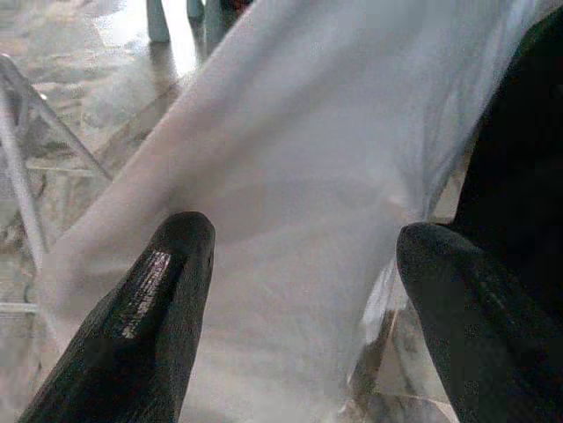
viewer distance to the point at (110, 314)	6 cm
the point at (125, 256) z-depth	9 cm
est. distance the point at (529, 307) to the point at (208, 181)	8 cm
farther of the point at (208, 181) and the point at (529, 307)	the point at (208, 181)
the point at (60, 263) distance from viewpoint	9 cm
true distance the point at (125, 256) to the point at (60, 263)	2 cm
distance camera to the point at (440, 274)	8 cm
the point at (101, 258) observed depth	9 cm
